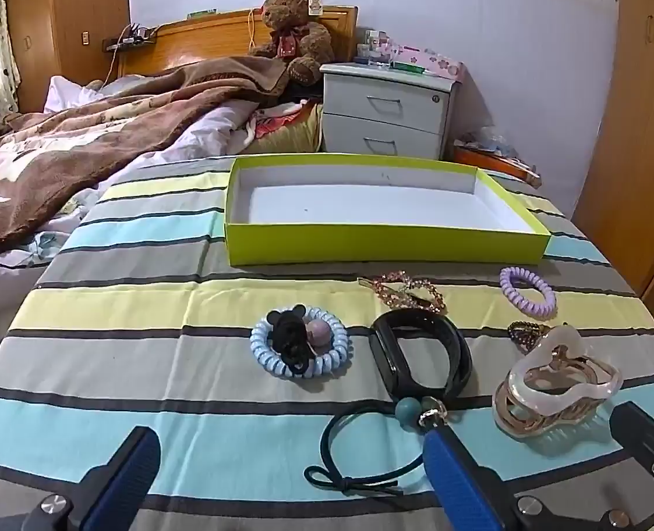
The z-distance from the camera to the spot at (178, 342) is 19 cm.
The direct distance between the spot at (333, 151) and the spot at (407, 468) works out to 114 cm.
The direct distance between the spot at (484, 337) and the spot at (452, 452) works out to 15 cm.
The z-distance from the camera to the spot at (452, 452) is 9 cm.
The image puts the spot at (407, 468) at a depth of 13 cm.
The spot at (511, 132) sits 128 cm from the camera.
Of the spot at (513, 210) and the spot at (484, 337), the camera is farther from the spot at (513, 210).
